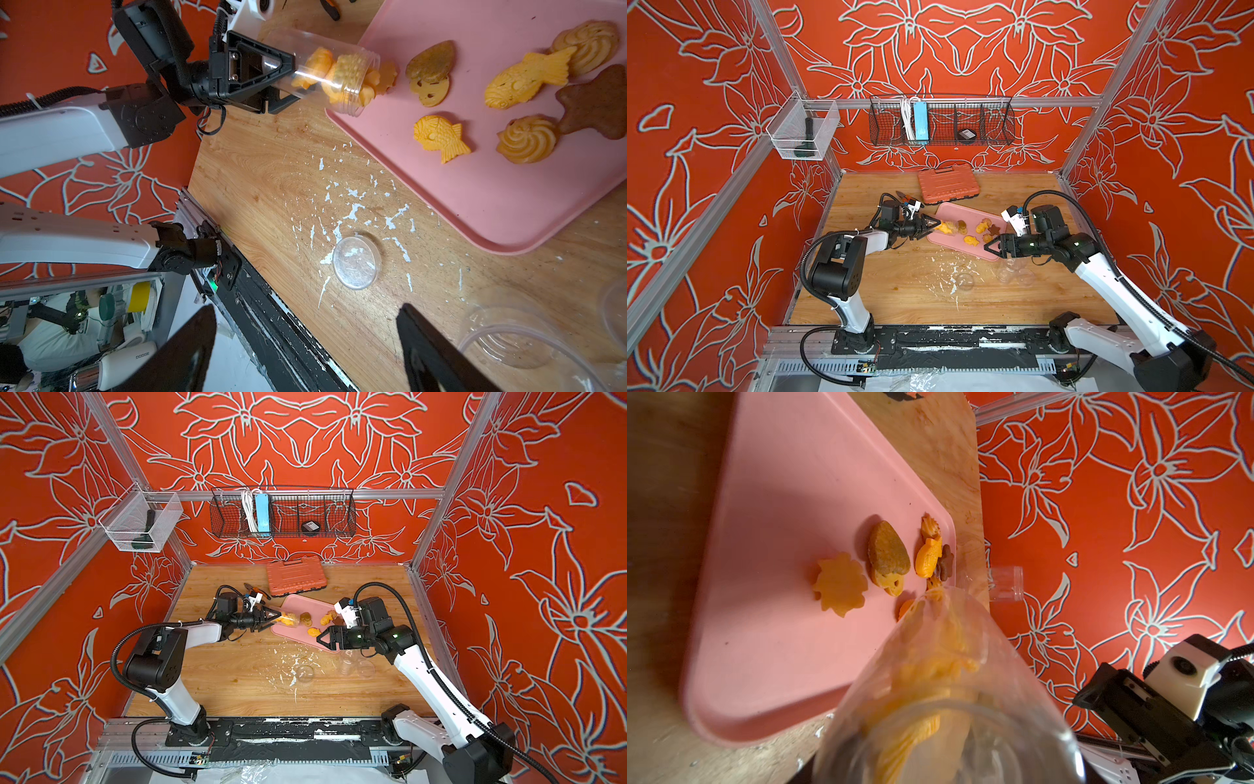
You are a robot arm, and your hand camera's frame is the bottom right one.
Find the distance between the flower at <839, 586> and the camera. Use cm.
About 15.6 cm from the camera.
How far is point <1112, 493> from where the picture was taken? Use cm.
Depth: 60.4 cm.
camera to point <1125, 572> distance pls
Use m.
I'd say 0.625 m.
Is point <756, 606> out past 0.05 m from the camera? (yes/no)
yes
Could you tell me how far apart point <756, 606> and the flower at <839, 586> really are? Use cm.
I'd say 4.7 cm.
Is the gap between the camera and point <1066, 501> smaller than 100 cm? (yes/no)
yes
